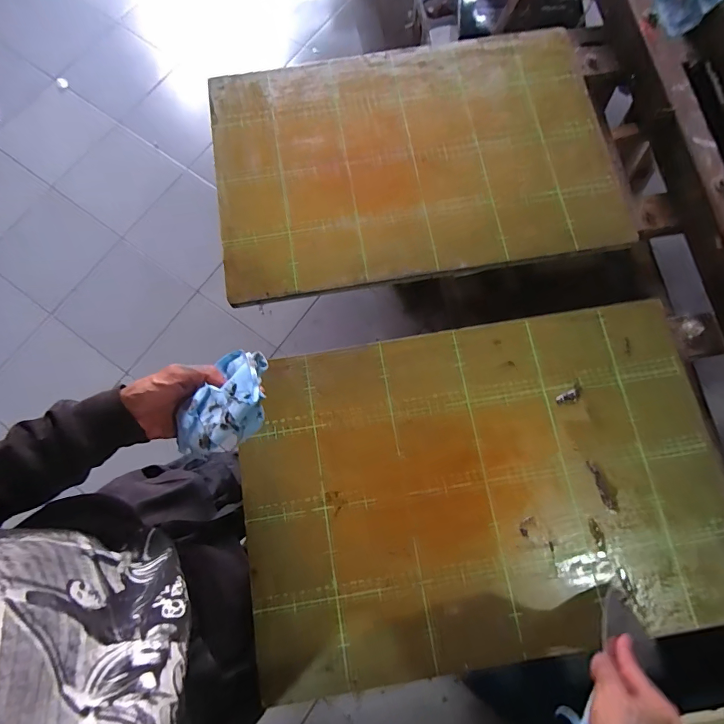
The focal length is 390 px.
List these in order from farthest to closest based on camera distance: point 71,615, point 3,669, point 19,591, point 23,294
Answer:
point 23,294
point 71,615
point 19,591
point 3,669

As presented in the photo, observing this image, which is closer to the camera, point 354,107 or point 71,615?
point 71,615

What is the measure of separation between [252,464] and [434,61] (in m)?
0.650

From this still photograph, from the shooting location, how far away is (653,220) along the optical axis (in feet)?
1.875

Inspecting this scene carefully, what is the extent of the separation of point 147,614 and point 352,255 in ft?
1.527

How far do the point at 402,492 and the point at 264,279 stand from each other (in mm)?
335

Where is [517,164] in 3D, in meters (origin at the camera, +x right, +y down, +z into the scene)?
(0.232, -0.294, 0.589)

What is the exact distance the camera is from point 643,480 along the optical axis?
1.673ft

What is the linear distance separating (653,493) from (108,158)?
6.495 ft

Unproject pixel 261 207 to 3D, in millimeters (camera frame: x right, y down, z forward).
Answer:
(-141, -219, 556)

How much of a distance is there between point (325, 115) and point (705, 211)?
1.823ft

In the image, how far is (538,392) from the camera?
502 millimetres

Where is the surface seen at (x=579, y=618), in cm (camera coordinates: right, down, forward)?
(24.2, 28.6, 43.9)

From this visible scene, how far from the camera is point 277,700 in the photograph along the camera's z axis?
424 mm

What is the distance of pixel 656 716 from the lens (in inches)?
12.28

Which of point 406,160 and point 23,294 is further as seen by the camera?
point 23,294

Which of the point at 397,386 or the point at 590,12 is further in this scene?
the point at 590,12

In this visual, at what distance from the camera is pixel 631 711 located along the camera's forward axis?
308mm

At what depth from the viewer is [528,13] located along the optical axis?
2.588ft

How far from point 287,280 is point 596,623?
54.9cm

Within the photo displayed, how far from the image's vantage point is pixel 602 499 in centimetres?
50.2

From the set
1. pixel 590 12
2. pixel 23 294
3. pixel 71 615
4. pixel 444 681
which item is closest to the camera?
pixel 71 615

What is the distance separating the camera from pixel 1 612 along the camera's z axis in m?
0.222
